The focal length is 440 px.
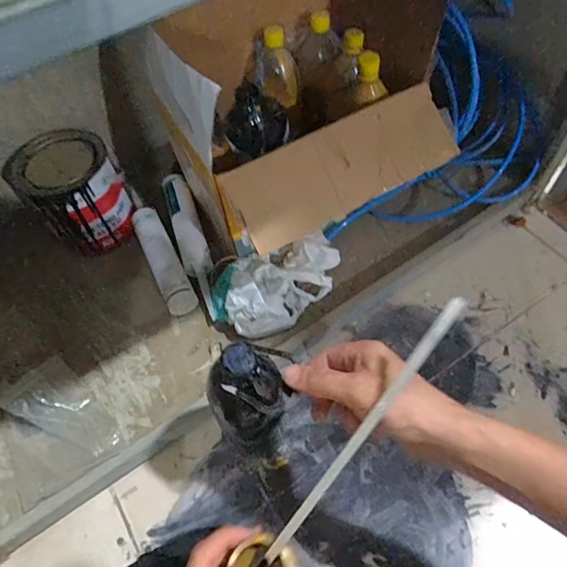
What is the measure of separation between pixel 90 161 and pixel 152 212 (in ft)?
0.427

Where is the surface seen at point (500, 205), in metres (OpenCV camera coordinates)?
(0.399, -0.143, 0.817)

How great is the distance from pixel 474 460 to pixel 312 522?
13.64 inches

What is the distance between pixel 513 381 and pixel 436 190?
1.170ft

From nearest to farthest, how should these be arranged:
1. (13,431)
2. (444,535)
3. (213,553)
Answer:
(213,553) → (444,535) → (13,431)

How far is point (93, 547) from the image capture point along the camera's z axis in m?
0.592

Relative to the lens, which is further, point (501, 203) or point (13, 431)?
point (501, 203)

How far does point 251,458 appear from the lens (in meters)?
0.639

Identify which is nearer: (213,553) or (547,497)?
(547,497)

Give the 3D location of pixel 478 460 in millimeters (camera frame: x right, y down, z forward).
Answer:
(137, 124, 311)

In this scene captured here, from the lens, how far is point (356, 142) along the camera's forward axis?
0.612 m

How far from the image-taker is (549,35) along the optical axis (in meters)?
0.637

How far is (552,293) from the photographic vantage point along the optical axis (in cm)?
74.5

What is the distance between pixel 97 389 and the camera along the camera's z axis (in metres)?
0.668

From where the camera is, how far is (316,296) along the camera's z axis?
0.722 metres

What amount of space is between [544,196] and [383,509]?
632 millimetres

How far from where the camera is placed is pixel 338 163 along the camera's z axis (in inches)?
24.13

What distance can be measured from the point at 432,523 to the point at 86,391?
0.520 meters

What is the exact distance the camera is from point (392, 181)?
63.2 cm

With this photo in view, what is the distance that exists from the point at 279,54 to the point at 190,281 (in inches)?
15.67

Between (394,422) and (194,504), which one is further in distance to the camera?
(194,504)

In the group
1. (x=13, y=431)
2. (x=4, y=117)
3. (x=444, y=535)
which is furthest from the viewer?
(x=4, y=117)

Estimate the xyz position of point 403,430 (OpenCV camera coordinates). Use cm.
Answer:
(8.8, 10.7, 32.4)
